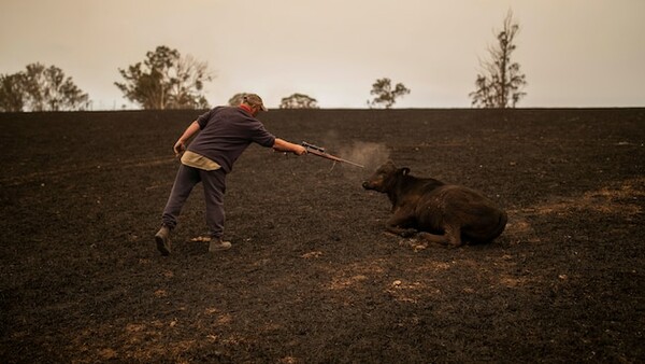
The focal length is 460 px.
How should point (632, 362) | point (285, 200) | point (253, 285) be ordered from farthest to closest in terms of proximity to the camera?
point (285, 200)
point (253, 285)
point (632, 362)

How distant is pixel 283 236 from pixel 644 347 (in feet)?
16.6

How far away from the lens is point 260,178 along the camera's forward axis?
1278cm

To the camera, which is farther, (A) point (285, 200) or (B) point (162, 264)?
(A) point (285, 200)

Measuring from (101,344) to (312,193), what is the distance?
7.09m

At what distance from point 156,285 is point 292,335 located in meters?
2.18

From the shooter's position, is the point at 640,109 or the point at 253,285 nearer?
the point at 253,285

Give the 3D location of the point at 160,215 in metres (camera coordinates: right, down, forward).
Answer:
(-3.27, 0.68, 9.27)

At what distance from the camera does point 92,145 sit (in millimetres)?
17078

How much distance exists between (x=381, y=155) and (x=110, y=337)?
1119 centimetres

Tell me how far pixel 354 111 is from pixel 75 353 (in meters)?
21.7

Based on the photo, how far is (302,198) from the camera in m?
10.4

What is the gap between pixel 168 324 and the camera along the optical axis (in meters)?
4.38

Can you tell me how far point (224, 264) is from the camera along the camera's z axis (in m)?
6.14

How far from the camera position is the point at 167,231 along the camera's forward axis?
21.2 feet

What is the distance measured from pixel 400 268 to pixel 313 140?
457 inches

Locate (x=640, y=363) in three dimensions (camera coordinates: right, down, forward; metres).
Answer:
(2.39, 1.37, 3.46)

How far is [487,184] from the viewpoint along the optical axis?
1070 cm

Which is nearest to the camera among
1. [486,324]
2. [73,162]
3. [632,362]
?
[632,362]

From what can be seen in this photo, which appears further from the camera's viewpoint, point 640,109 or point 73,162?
point 640,109

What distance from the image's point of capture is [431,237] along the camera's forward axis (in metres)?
6.74

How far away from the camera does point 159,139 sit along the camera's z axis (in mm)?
18656

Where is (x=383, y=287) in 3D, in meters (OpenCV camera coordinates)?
(0.67, 1.16, 5.10)
